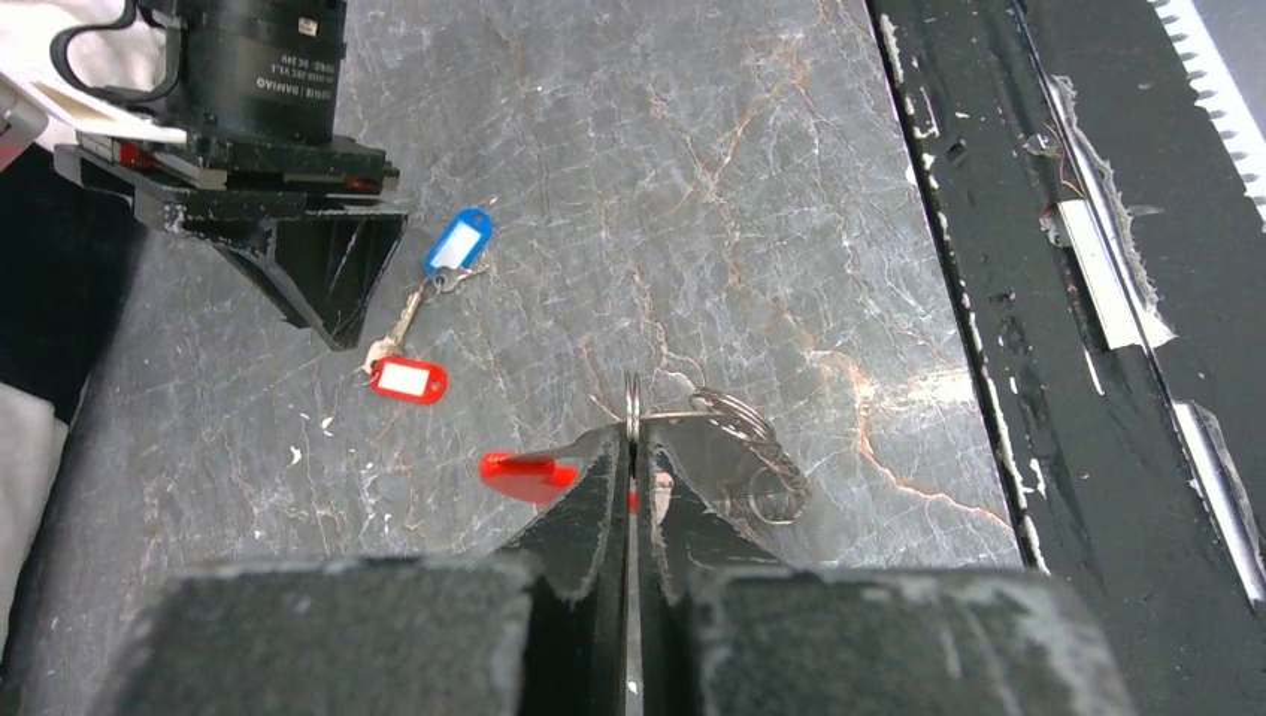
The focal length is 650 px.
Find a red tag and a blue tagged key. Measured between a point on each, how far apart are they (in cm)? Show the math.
Red tag: pixel (406, 379), depth: about 35.0 cm
Blue tagged key: pixel (463, 239), depth: about 36.6 cm
Gap in the image plane: about 8.3 cm
Depth gap = 36.6 - 35.0 = 1.6 cm
Total distance = sqrt(gap in the image plane^2 + depth gap^2) = sqrt(8.3^2 + 1.6^2) = 8.5 cm
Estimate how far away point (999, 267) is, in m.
0.28
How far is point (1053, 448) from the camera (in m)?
0.25
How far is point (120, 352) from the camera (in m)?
0.43
